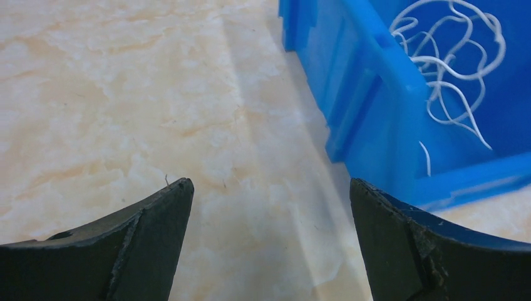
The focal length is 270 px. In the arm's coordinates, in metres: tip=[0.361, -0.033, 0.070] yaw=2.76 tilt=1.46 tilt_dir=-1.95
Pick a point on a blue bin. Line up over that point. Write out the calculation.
Blue bin: at (366, 79)
Where the gripper would land: (271, 219)
Error right in the image ≈ 0.050 m
Error up in the image ≈ 0.042 m
Image right, in the arm's axes = (cos(yaw), sin(yaw)) = (cos(2.76), sin(2.76)) = (-0.928, 0.372)
Image up, in the arm's axes = (-sin(yaw), cos(yaw)) = (-0.372, -0.928)
Move = error right * image right + error up * image up = 0.050 * (-0.928, 0.372) + 0.042 * (-0.372, -0.928) = (-0.062, -0.020) m
Goal = tip + move = (0.361, -0.033) + (-0.062, -0.020) = (0.299, -0.053) m
Length of the move = sqrt((-0.062)^2 + (-0.020)^2) = 0.065 m
Lined up before the move (within 0.02 m)? 0.065 >= 0.02, so no
